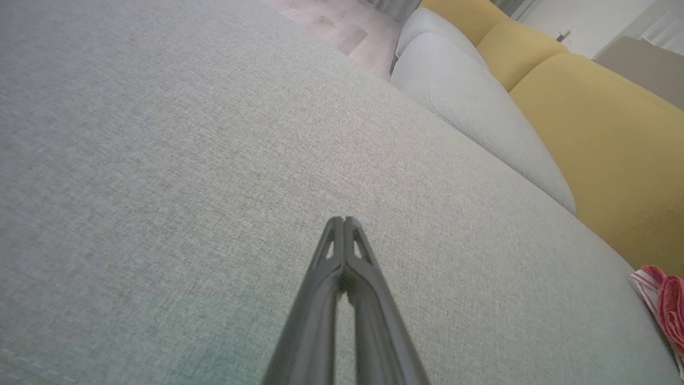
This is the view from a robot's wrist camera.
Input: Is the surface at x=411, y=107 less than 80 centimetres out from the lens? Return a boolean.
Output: True
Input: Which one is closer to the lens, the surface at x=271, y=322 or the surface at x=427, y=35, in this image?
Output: Comparing how far the surface at x=271, y=322 and the surface at x=427, y=35 are from the camera, the nearer is the surface at x=271, y=322.
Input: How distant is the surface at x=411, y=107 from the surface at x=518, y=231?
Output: The straight-line distance between the surface at x=518, y=231 and the surface at x=411, y=107 is 21.1 centimetres.
